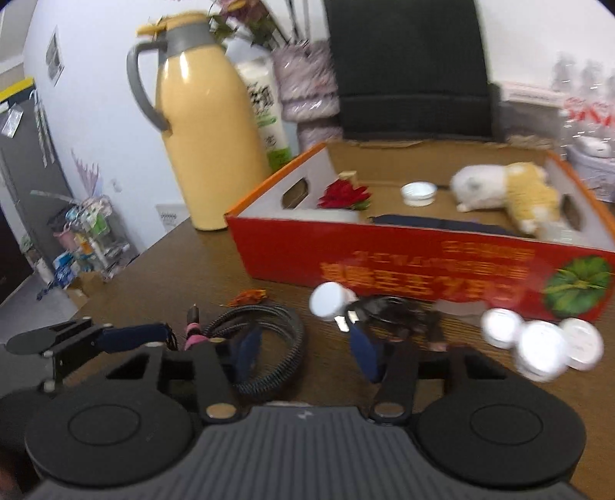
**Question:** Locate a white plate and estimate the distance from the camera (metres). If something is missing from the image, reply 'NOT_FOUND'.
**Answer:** NOT_FOUND

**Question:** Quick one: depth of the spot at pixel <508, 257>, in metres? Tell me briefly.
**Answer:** That's 0.144 m.

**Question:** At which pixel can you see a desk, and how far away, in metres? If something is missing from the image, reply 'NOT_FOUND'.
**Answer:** <173, 265>, 0.333 m

